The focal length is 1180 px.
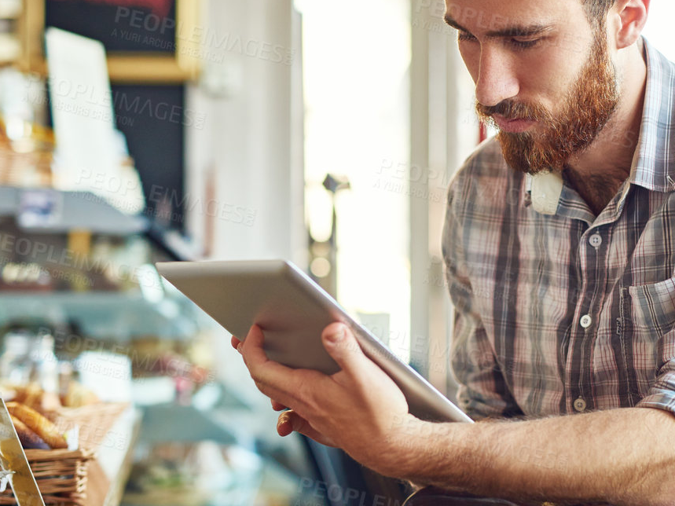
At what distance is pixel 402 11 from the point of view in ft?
15.5

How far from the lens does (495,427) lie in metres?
1.14

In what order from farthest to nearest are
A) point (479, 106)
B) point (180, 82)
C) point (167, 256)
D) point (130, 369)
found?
point (180, 82), point (167, 256), point (130, 369), point (479, 106)

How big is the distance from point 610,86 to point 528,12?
15cm

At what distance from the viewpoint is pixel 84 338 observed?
316cm

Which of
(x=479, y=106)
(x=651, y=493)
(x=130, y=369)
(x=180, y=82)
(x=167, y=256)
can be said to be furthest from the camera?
(x=180, y=82)

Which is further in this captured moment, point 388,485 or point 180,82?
point 180,82

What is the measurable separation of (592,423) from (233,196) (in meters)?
3.55

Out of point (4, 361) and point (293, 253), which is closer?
point (4, 361)

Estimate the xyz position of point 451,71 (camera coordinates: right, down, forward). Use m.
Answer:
(0.45, -0.72, 4.66)

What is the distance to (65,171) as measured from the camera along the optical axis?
121 inches

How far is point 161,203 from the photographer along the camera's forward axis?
4.34 meters

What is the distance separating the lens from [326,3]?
4747 millimetres

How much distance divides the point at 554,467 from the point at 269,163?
143 inches

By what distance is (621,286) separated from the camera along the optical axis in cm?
143

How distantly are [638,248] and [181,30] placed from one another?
118 inches

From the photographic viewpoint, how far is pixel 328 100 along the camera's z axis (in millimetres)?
4748

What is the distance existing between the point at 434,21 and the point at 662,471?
12.2 feet

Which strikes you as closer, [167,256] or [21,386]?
[21,386]

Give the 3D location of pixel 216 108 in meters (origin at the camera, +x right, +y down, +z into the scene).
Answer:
(-0.46, -0.55, 4.56)

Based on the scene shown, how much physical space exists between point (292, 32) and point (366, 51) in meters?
0.31

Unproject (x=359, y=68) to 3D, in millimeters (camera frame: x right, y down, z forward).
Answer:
(89, -742, 4744)

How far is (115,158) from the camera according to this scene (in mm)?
3443
